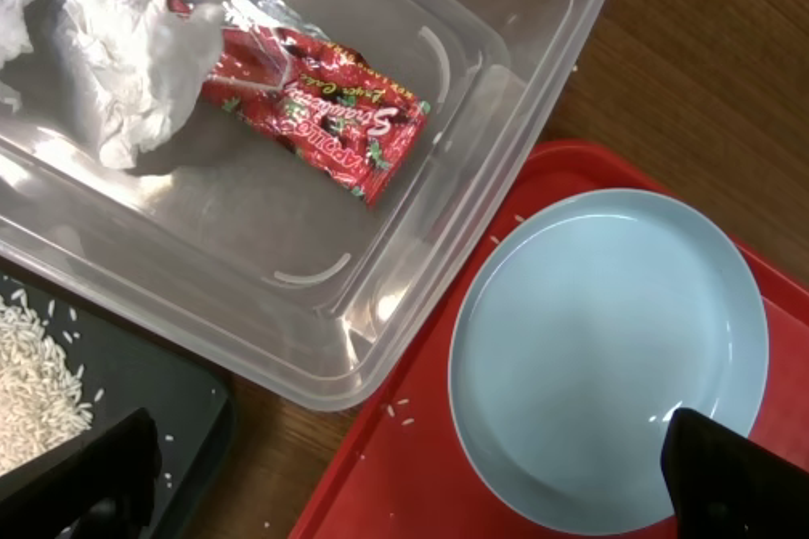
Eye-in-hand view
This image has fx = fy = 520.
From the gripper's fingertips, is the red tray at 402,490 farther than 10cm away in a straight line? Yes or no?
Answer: Yes.
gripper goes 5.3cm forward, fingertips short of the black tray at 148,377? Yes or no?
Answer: Yes.
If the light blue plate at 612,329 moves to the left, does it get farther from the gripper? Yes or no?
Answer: No.
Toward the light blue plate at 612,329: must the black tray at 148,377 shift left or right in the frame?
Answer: Right.
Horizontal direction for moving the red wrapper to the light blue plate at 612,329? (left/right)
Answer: Right.
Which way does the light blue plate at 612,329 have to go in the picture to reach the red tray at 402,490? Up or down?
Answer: Down.
